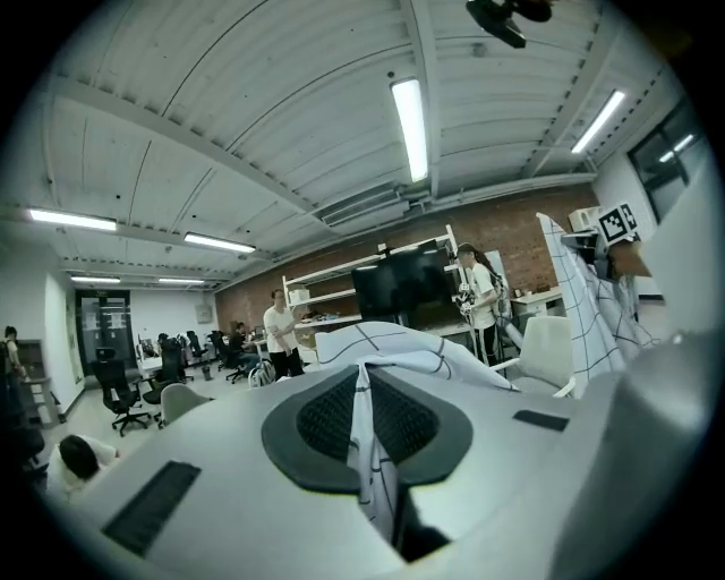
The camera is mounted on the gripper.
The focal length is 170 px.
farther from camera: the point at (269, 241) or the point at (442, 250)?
The point at (269, 241) is the more distant one.
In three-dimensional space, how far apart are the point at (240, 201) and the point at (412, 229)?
The distance is about 2.73 m.
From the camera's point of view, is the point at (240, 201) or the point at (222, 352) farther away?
The more distant is the point at (222, 352).
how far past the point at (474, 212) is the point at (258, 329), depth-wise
I'd say 1.29 m.
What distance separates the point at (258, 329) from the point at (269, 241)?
Estimated: 2.14 m.
